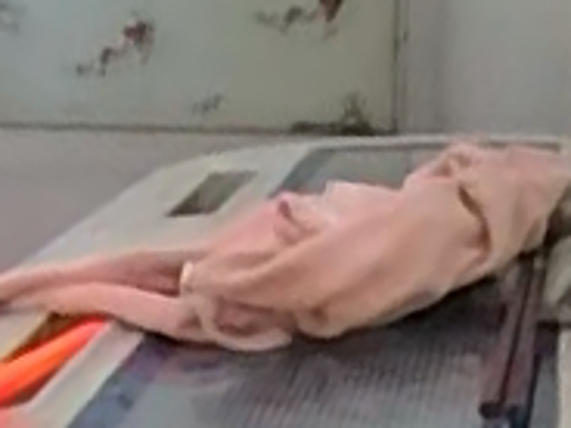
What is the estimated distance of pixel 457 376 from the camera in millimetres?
752

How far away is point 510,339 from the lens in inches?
29.68

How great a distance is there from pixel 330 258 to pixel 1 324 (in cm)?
18.8

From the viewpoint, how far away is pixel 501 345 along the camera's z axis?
2.476 feet

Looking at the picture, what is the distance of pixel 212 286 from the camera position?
2.484ft

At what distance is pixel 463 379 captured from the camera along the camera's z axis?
74.9cm

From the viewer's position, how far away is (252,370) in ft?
2.421

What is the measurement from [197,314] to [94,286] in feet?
0.201

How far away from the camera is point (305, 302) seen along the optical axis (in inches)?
29.16

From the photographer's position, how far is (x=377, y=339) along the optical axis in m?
0.779

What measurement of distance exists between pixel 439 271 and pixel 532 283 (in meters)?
0.046

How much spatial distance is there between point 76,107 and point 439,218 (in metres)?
1.774

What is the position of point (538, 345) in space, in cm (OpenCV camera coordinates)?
(11.1, 5.8, 75.4)

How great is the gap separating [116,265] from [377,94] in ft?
5.507

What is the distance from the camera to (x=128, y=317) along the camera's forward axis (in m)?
0.790

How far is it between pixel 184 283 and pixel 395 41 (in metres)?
1.590

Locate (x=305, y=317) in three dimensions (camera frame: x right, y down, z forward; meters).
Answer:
(0.009, 0.045, 0.748)

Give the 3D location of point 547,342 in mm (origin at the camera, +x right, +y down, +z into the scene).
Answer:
(117, 57, 767)
